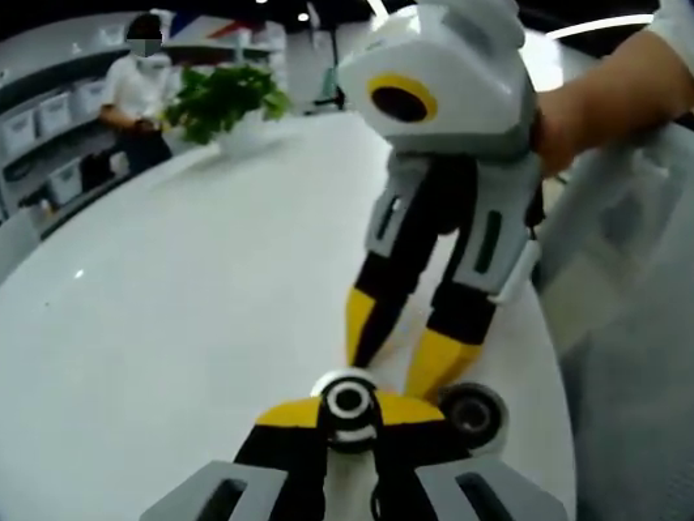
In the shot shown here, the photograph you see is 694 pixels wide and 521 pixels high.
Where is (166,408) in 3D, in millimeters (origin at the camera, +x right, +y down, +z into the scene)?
(-114, 93, 131)

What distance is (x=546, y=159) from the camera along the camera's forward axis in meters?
0.113

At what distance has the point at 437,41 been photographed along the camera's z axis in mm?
65

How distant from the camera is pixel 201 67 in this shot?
88.52 inches

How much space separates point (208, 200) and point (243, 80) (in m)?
0.390

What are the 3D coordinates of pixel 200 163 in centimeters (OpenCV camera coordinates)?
(-46.1, -31.0, 75.7)

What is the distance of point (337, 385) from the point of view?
0.417 feet

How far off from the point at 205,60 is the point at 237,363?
362.5cm

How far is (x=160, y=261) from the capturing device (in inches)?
11.05

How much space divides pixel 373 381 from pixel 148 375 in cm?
16.0

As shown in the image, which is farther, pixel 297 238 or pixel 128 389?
pixel 297 238

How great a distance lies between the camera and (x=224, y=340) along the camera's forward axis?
0.591 ft

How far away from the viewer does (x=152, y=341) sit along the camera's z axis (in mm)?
178

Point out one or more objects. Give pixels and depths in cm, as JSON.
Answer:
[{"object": "wheel", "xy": [350, 405], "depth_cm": 12.2}]

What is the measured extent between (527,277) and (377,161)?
1.574 feet

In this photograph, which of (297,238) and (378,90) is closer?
(378,90)

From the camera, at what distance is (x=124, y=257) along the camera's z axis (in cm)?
30.2

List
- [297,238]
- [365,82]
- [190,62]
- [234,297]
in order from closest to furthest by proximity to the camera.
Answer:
1. [365,82]
2. [234,297]
3. [297,238]
4. [190,62]
